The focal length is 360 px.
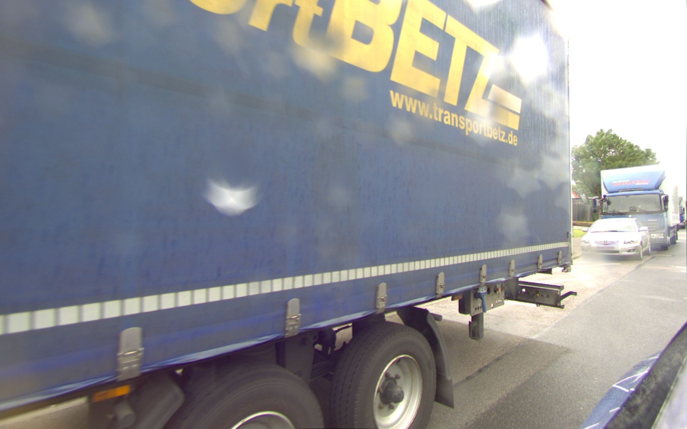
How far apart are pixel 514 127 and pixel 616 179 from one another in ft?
58.7

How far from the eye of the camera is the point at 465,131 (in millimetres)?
2527

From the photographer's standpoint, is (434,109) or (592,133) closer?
(434,109)

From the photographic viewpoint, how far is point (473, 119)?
2594 millimetres

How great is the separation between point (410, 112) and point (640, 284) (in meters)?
8.64

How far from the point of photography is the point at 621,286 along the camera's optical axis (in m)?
7.45

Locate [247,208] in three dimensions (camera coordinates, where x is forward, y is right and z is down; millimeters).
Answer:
(1229, -318, -7)

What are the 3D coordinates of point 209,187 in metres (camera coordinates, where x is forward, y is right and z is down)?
(1.30, -0.47, -0.08)

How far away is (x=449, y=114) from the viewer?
7.79 ft

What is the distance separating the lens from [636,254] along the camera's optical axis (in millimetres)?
11838

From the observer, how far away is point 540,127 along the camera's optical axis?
3.44 meters

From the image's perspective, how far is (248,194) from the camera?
1247 millimetres

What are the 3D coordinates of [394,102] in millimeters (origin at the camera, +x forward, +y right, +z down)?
(1793, 281, -524)

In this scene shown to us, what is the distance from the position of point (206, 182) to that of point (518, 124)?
9.21ft

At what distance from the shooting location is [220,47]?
122cm

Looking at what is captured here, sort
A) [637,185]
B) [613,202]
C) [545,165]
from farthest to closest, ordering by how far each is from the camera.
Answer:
[613,202], [637,185], [545,165]

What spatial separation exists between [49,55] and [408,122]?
5.44 ft

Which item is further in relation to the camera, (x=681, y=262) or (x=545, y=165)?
(x=681, y=262)

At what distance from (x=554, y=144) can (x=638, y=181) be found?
1666cm

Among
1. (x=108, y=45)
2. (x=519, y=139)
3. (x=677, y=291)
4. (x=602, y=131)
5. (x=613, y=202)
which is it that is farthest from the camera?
(x=602, y=131)

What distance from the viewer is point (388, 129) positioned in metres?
1.79

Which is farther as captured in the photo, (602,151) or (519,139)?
(602,151)

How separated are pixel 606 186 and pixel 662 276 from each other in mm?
11038
